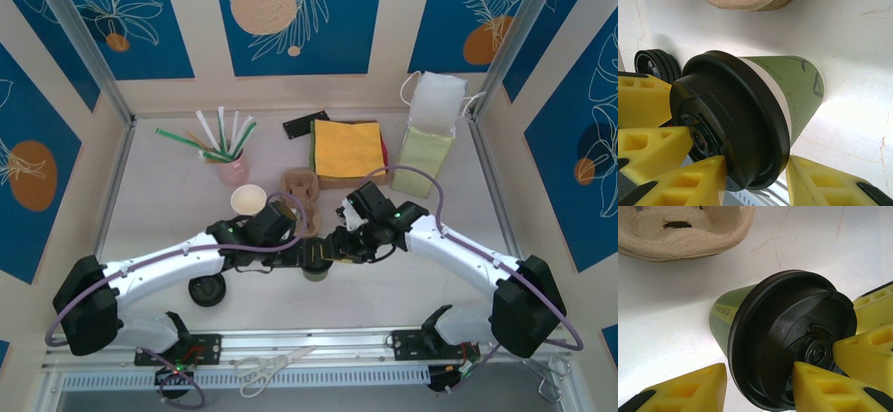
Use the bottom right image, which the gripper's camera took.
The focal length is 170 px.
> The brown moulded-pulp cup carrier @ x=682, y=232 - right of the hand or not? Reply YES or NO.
NO
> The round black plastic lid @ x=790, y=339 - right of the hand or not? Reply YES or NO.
YES
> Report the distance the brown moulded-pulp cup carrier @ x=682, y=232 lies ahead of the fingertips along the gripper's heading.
5.0 cm
